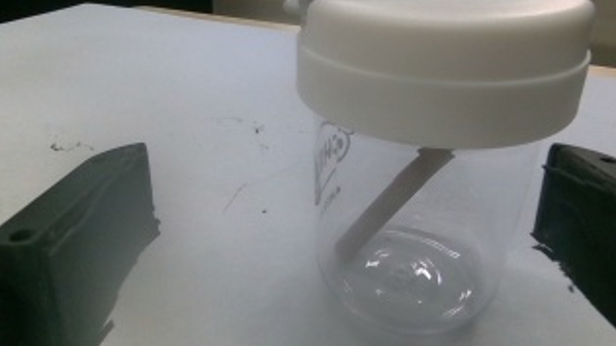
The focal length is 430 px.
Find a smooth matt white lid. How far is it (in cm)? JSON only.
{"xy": [452, 73], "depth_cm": 9.5}
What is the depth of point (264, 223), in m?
0.208
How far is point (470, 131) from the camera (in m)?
0.100
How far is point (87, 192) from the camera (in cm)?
6.5
